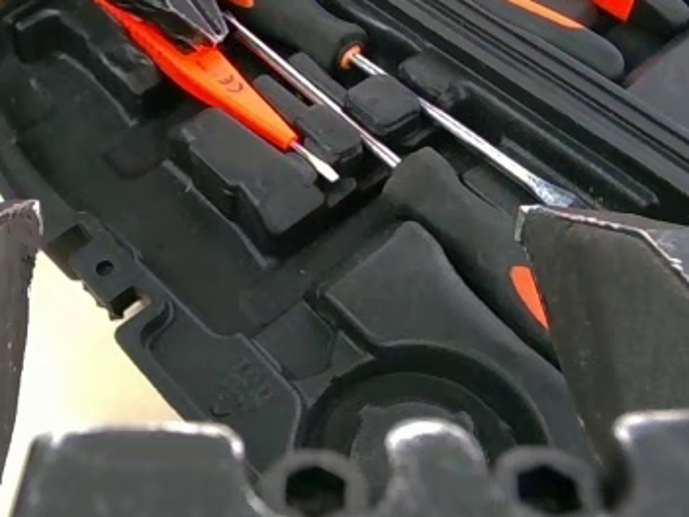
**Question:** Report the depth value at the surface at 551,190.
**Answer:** Depth: 9.1 in.

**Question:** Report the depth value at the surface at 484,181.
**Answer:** Depth: 9.3 in.

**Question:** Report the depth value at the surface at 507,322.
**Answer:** Depth: 8.1 in.

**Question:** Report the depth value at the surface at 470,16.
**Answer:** Depth: 10.1 in.

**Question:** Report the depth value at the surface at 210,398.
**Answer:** Depth: 7.5 in.

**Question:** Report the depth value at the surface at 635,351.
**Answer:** Depth: 3.2 in.

